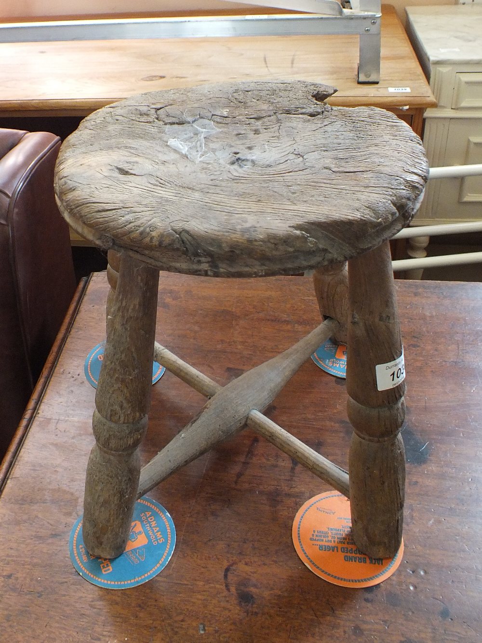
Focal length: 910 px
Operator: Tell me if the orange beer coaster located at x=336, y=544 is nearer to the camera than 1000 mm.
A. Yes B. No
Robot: A. Yes
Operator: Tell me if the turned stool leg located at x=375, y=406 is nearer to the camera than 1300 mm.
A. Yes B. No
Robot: A. Yes
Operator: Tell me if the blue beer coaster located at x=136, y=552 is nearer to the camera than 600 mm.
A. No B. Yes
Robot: A. No
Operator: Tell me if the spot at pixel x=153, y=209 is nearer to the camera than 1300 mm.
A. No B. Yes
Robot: B. Yes
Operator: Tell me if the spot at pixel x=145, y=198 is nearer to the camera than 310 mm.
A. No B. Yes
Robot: A. No
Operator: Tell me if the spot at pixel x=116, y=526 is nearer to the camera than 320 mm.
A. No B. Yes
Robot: A. No
